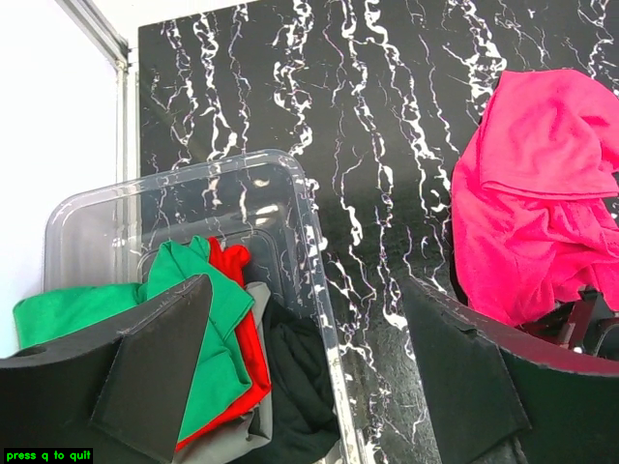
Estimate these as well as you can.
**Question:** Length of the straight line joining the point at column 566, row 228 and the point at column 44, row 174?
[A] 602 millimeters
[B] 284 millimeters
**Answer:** A

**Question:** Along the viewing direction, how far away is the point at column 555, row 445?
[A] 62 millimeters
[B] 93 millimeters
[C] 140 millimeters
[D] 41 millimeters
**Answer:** A

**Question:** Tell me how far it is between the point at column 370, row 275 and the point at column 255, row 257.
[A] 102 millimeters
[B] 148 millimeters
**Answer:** B

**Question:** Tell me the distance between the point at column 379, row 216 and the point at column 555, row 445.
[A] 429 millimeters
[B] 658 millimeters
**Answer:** A

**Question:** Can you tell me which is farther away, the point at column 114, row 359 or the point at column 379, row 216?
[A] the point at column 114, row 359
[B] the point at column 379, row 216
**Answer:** B

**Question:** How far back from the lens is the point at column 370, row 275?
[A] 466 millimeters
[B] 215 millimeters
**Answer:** A

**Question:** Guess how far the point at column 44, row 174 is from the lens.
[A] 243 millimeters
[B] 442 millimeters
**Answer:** B

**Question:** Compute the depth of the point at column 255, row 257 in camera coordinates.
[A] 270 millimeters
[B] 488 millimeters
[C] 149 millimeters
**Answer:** B

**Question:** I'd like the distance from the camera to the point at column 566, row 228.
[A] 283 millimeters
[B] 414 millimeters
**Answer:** B

